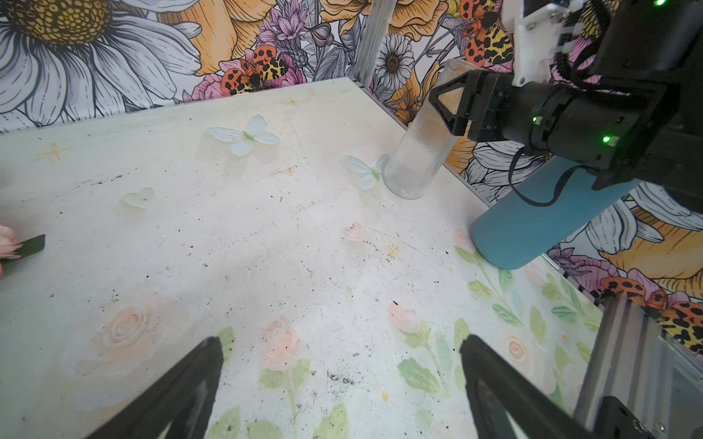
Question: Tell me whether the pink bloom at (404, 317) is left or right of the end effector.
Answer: Right.

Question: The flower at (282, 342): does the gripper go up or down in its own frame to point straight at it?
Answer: Down.

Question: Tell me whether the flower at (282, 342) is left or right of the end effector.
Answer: Left.

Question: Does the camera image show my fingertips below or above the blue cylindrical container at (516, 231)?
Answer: Below.

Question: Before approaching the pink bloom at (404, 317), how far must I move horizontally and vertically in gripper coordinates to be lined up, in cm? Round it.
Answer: Right 8 cm; down 18 cm.

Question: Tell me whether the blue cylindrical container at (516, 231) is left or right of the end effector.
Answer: Right.

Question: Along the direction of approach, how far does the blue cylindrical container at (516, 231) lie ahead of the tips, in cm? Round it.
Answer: 25 cm.

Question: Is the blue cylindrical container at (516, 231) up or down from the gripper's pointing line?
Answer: Down.

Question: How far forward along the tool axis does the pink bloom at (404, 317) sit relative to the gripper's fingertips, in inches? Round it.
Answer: 7 in.

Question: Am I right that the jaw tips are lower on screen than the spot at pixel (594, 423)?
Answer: No.

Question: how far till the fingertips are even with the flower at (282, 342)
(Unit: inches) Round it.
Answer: 5 in.

